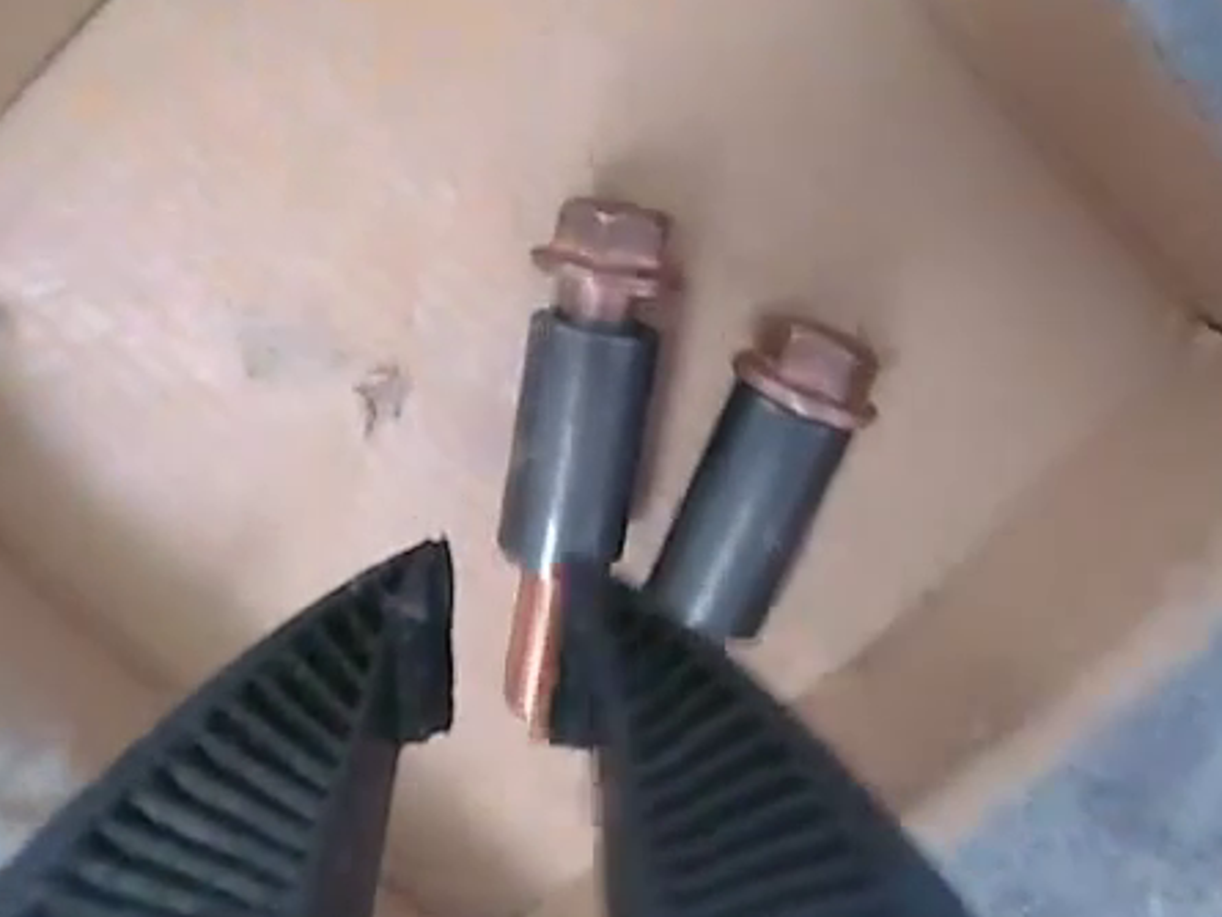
A person stands in front of the camera, facing it. Which of their hands, right or left, is nearer to the copper hex-head bolt at (808, 366)?
=> left
Which side of the frame should the arm head for if it wants to avoid the copper hex-head bolt at (808, 366): right or left?
=> left
